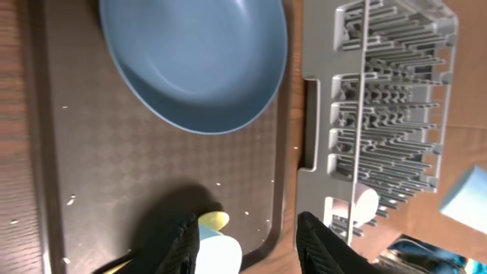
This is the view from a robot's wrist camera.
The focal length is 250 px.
1. is the dark brown serving tray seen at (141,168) on the gripper's right side
No.
2. Give me the range from the camera to the dark brown serving tray. (in centimetres)
25.9
